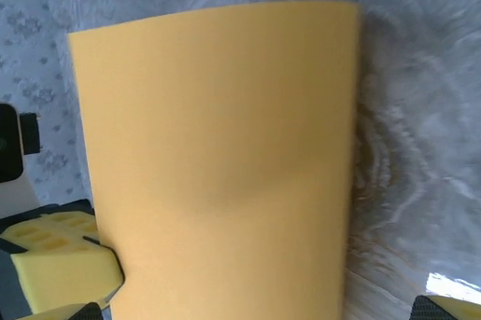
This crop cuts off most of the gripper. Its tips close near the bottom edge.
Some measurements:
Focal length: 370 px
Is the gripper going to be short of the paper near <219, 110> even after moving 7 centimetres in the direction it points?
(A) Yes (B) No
B
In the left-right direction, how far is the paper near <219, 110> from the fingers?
Left: 1.1 centimetres
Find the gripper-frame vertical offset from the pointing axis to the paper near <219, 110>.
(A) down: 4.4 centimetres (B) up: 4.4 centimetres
B
